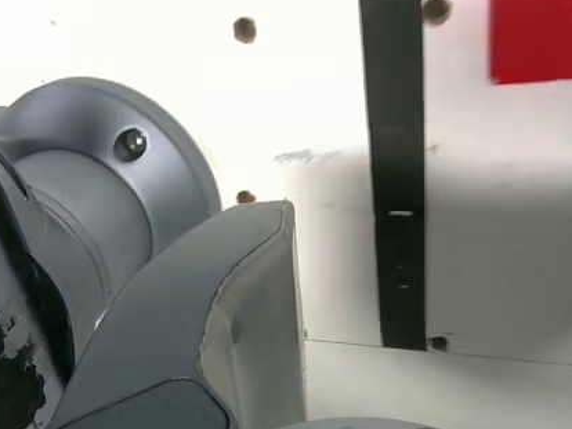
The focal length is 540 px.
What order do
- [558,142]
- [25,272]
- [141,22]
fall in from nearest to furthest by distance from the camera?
[25,272] < [558,142] < [141,22]

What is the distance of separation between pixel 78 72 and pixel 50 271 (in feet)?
0.303

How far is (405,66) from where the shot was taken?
0.599 ft

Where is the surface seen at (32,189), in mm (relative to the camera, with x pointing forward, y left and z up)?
(180, 84, 8)

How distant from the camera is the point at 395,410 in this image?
0.845ft

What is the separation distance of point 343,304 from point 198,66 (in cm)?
11.5

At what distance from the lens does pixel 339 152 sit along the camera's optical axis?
203mm

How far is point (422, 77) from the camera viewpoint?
0.183 meters

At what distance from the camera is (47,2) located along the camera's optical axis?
20.9cm

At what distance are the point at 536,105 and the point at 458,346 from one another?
4.20 inches

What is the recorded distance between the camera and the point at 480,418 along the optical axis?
0.245 metres

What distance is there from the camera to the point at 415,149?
0.195 meters

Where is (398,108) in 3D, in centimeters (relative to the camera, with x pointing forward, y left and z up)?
(19.0, -3.9, 3.6)

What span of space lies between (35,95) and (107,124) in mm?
35

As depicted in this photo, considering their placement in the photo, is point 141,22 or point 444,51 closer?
point 444,51

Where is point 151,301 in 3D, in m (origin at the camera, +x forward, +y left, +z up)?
(0.088, 0.022, -0.014)

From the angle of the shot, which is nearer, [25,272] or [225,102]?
[25,272]

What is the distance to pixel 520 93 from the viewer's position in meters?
0.176

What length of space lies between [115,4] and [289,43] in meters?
0.067

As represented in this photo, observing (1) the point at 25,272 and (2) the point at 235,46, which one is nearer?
(1) the point at 25,272

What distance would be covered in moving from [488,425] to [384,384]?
52 mm

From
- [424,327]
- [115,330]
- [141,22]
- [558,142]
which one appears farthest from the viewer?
[424,327]

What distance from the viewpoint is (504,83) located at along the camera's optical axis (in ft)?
0.578
